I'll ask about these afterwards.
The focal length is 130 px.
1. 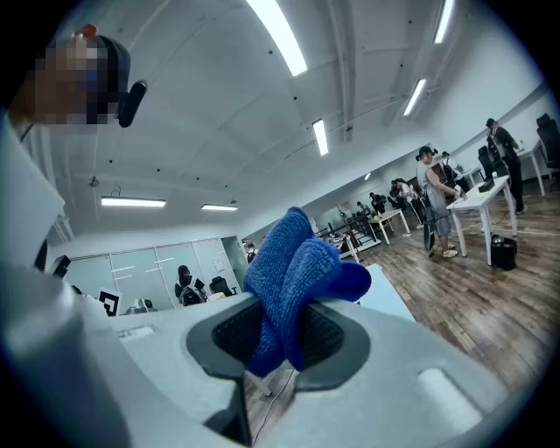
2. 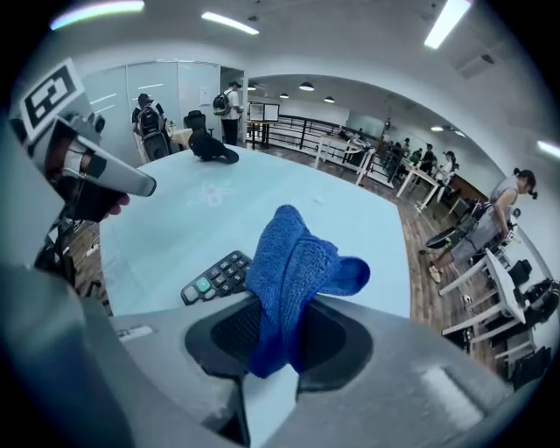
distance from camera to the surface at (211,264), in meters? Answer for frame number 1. about 3.67 m
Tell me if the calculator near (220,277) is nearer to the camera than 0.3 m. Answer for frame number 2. yes
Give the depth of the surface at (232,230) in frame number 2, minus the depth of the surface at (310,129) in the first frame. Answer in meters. -2.66 m
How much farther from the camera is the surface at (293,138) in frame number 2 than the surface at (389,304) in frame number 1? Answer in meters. 3.11 m
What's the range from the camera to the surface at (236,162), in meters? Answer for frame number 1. about 3.25 m
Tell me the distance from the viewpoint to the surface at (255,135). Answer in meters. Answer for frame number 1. about 2.66 m
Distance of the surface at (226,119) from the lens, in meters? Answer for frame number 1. about 2.01 m
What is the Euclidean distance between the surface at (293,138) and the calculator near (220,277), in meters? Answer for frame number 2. about 4.40 m
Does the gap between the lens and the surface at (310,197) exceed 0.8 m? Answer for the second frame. no
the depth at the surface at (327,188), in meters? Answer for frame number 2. about 0.46 m
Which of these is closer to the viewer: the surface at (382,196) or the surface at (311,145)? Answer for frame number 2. the surface at (382,196)
